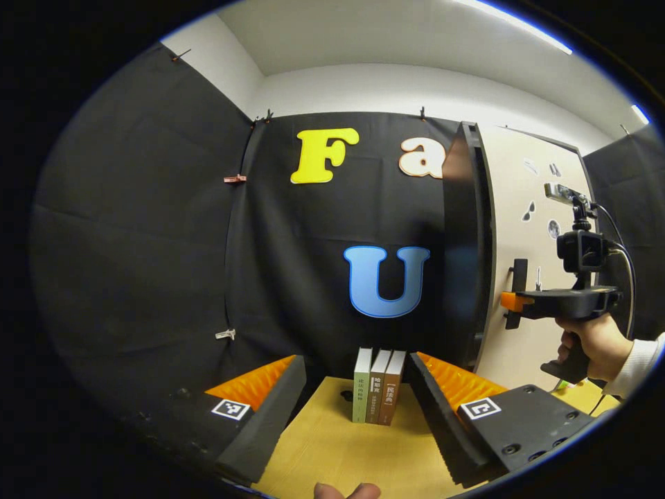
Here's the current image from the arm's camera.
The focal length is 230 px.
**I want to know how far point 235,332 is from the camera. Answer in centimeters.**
Maybe 78 centimeters.

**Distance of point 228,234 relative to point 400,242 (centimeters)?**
roughly 66 centimeters

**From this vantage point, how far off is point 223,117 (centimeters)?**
66 centimeters from the camera.

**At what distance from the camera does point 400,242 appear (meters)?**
0.80 meters, roughly.

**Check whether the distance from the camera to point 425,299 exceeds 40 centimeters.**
yes

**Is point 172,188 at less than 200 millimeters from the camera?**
no

